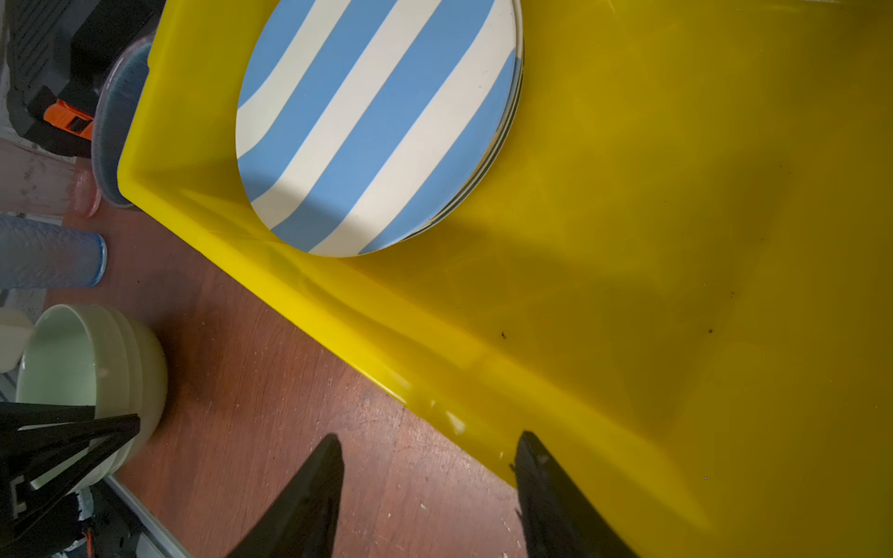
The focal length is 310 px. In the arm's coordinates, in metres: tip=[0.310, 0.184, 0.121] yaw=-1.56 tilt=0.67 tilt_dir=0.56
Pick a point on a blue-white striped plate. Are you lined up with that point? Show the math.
Blue-white striped plate: at (383, 86)
Spot straight below the gripper: (443, 430)
Gap right in the picture ~ -0.056 m
Gap up in the picture ~ 0.168 m
Picture right, in the arm's axes = (cos(yaw), sin(yaw)) = (cos(-1.56), sin(-1.56)) = (0.011, -1.000)
Picture up, in the arm's axes = (-sin(yaw), cos(yaw)) = (1.000, 0.011)
Move = gap right * picture right + gap up * picture up = -0.056 * (0.011, -1.000) + 0.168 * (1.000, 0.011) = (0.167, 0.058) m
New position = tip + move = (0.310, 0.184) + (0.167, 0.058) = (0.477, 0.242) m
Length of the move = sqrt(0.167**2 + 0.058**2) = 0.177 m
Lined up (within 0.02 m)? 0.177 >= 0.02, so no
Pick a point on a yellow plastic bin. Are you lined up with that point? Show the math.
Yellow plastic bin: at (643, 305)
Spot straight below the gripper: (443, 430)
Gap right in the picture ~ 0.081 m
Gap up in the picture ~ 0.040 m
Picture right, in the arm's axes = (cos(yaw), sin(yaw)) = (cos(-1.56), sin(-1.56)) = (0.011, -1.000)
Picture up, in the arm's axes = (-sin(yaw), cos(yaw)) = (1.000, 0.011)
Move = gap right * picture right + gap up * picture up = 0.081 * (0.011, -1.000) + 0.040 * (1.000, 0.011) = (0.041, -0.081) m
New position = tip + move = (0.310, 0.184) + (0.041, -0.081) = (0.351, 0.103) m
Length of the move = sqrt(0.041**2 + (-0.081)**2) = 0.091 m
Lined up (within 0.02 m)? 0.091 >= 0.02, so no
